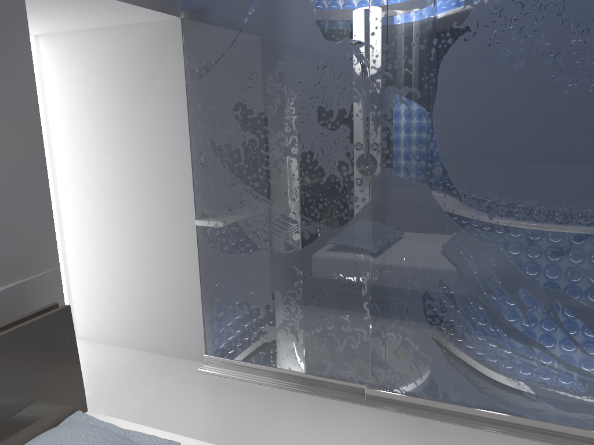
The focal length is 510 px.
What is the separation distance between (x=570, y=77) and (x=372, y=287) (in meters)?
1.26

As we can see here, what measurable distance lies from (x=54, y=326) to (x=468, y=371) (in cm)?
182

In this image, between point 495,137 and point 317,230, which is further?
point 317,230

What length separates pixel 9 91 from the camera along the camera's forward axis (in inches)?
73.1

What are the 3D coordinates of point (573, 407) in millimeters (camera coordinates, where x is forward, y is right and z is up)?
(2288, 1229, -824)

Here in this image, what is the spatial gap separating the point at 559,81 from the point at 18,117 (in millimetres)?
2086

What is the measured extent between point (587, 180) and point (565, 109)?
30cm

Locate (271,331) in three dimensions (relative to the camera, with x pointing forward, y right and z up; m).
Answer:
(2.88, -0.14, -0.61)

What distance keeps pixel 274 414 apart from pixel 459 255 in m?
1.21

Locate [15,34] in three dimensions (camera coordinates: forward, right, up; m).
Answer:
(1.86, -1.02, 0.68)

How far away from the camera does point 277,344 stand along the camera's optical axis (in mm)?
2883

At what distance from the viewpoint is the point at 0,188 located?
1846mm

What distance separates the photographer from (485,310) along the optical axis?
92.7 inches

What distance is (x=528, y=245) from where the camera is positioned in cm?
223

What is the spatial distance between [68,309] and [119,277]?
1.44 meters

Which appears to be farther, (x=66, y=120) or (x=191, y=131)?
(x=66, y=120)

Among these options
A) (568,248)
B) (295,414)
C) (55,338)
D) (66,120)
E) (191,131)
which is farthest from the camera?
(66,120)

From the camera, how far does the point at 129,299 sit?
3298 millimetres

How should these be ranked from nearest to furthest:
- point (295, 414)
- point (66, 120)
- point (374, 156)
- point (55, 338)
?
1. point (55, 338)
2. point (374, 156)
3. point (295, 414)
4. point (66, 120)

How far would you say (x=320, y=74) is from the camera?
2465 mm

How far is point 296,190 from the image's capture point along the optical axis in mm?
2641

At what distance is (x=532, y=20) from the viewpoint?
2.05m

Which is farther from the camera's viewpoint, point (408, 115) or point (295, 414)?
point (295, 414)
